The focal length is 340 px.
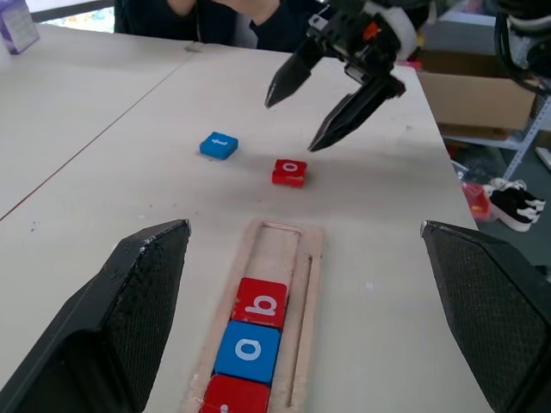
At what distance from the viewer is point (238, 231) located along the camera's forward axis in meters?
0.257

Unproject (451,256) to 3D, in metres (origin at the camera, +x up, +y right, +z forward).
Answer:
(-0.012, 0.043, 0.082)

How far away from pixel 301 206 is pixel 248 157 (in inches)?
3.45

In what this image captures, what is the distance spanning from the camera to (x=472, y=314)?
0.252ft

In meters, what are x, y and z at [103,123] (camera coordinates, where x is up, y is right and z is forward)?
(0.095, -0.191, 0.366)

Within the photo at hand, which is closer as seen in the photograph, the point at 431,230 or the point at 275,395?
the point at 431,230

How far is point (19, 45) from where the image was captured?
498 millimetres

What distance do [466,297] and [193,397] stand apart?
0.141 meters

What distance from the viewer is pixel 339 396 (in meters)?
0.171

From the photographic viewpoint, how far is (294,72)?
11.61 inches

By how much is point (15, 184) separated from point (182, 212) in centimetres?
14.5

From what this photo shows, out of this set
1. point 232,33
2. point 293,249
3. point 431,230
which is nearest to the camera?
point 431,230

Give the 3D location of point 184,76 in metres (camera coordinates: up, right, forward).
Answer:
(0.197, -0.137, 0.493)

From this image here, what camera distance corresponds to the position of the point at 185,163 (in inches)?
12.72

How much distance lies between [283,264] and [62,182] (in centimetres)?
20.4

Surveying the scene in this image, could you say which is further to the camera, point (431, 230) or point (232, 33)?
point (232, 33)

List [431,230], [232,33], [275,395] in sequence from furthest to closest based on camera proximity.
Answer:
[232,33], [275,395], [431,230]

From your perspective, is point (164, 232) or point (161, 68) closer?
point (164, 232)

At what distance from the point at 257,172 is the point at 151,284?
254mm

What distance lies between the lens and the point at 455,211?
30.0 centimetres

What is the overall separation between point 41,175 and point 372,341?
29.6 cm

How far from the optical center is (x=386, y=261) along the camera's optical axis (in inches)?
9.68

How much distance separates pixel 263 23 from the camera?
0.583 metres
